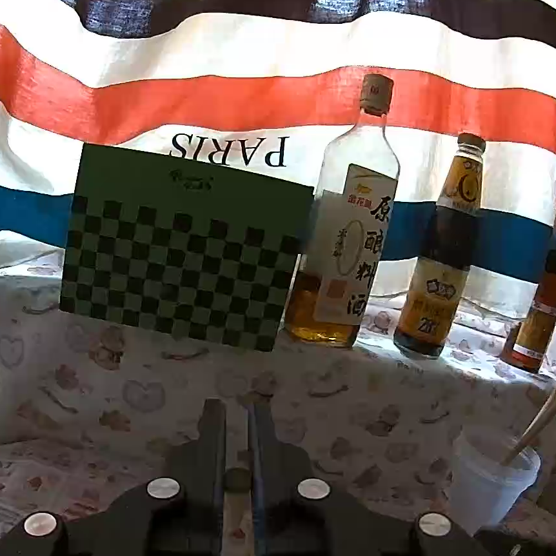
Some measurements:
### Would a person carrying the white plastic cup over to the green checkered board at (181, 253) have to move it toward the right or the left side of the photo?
left

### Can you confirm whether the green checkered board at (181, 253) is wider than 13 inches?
nope

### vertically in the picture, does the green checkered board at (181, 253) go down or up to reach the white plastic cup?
down

